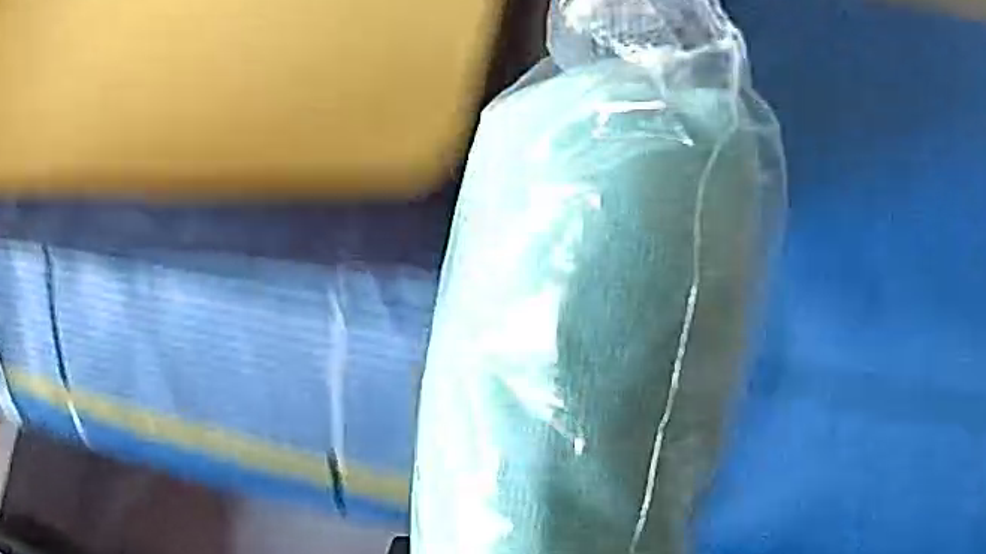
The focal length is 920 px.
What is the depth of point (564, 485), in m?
0.09
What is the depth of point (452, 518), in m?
0.09
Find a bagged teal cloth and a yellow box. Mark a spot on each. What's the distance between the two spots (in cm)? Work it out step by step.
Bagged teal cloth: pixel (584, 411), depth ≈ 8.4 cm
Yellow box: pixel (135, 54), depth ≈ 25.9 cm
Gap in the image plane ≈ 15.9 cm
Depth gap = 25.9 − 8.4 = 17.5 cm
Straight-line distance = √(gap in the image plane² + depth gap²) = √(15.9² + 17.5²) = 23.6 cm
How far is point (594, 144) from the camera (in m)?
0.08
